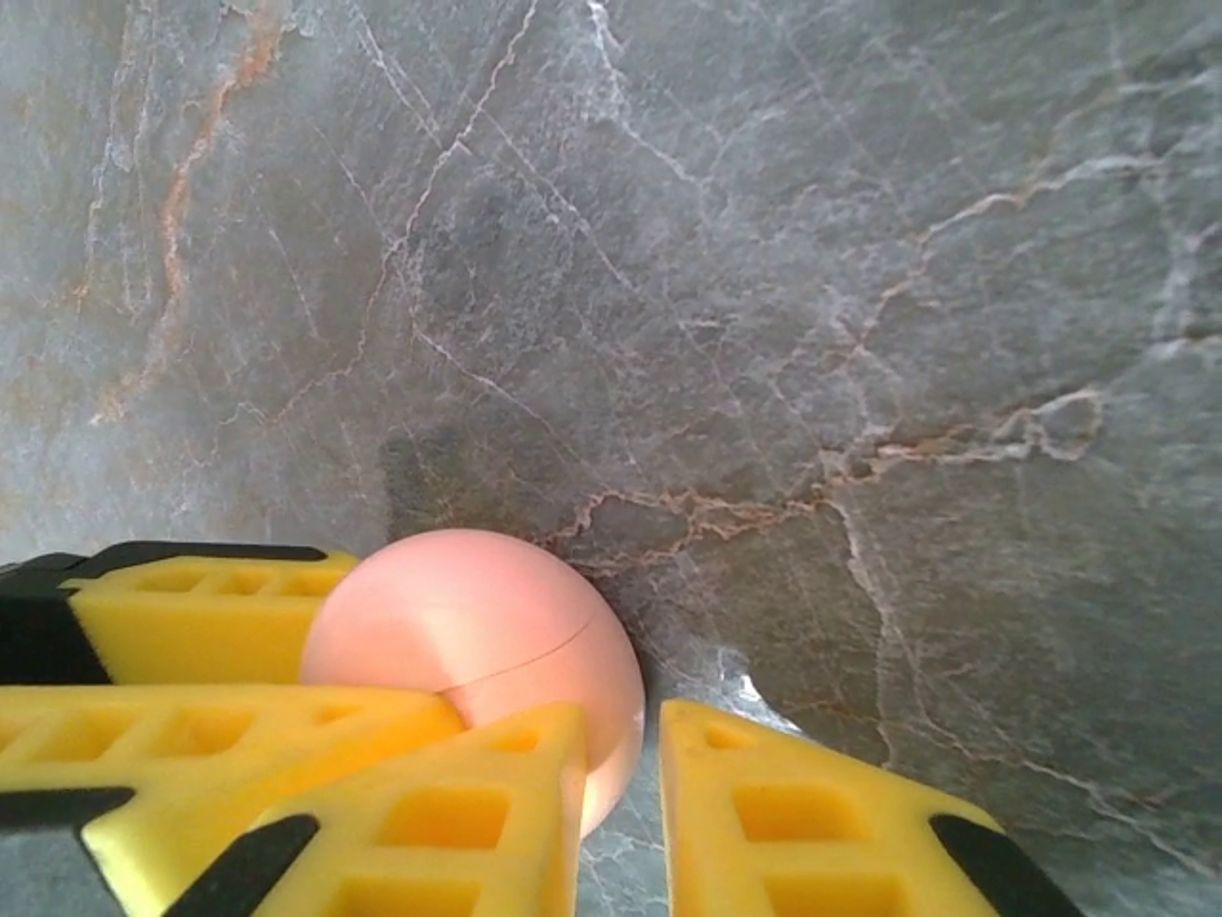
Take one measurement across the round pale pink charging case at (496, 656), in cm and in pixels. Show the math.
Actual span ~ 4.6 cm
Opposite edges: (350, 575), (642, 737)
Apparent span = sqrt((642 - 350)**2 + (737 - 575)**2) = 334 px
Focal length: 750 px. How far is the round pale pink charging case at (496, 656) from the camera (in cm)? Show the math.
Depth = focal length * actual span / apparent span = 750 * 4.6 / 334 = 10.3 cm
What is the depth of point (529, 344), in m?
0.104
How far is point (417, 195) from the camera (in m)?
0.110
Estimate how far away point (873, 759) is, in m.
0.088
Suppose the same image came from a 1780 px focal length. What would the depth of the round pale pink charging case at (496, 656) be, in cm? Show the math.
Depth = focal length * actual span / apparent span = 1780 * 4.6 / 334 = 24.5 cm
